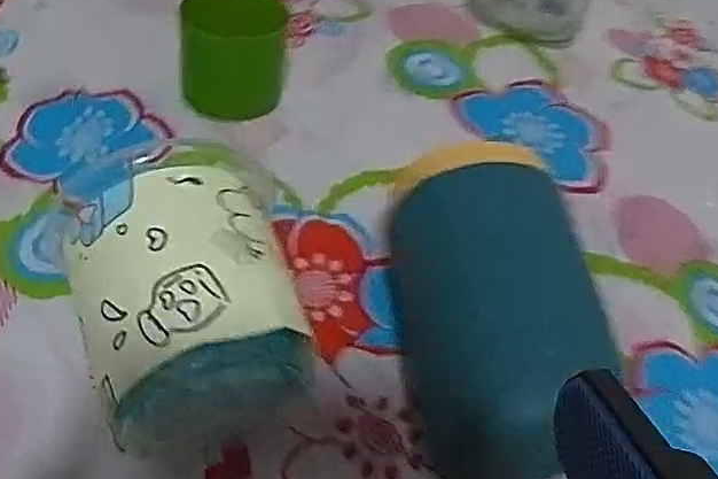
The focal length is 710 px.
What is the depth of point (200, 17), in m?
0.333
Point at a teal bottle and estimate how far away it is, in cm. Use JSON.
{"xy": [496, 318], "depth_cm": 19.1}
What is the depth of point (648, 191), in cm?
31.3
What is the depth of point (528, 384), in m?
0.175
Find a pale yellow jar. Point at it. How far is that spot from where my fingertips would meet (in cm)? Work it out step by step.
Where the fingertips would meet: at (266, 368), depth: about 12.9 cm
Pale yellow jar: at (185, 293), depth: about 17.3 cm
Ahead = object depth - fingertip depth = 17.3 - 12.9 = 4.4 cm
Right of the fingertips: about -2.0 cm
Down from the fingertips: about -0.7 cm
Distance = sqrt(ahead^2 + right^2 + down^2) = sqrt(4.4^2 + (-2.0)^2 + (-0.7)^2) = 4.9 cm
